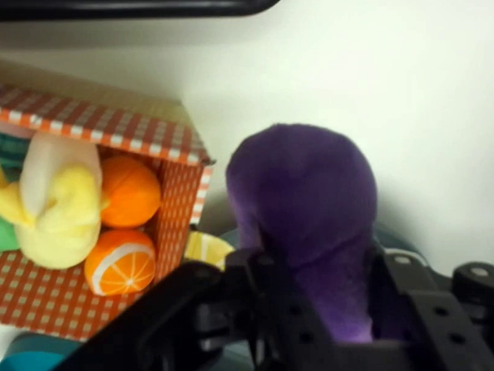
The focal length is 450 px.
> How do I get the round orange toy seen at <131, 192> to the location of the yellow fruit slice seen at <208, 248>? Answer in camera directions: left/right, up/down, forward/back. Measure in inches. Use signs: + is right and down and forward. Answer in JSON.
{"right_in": 2.3, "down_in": 1.3, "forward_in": -2.1}
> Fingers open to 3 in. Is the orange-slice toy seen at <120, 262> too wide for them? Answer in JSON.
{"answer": false}
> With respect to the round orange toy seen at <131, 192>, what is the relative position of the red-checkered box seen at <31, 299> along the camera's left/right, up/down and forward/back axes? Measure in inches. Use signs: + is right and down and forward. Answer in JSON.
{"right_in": -3.2, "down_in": 3.2, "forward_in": 0.8}
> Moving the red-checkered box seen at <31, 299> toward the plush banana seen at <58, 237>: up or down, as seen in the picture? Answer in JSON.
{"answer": "up"}
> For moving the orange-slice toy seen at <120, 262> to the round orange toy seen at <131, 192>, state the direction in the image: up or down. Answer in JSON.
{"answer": "up"}
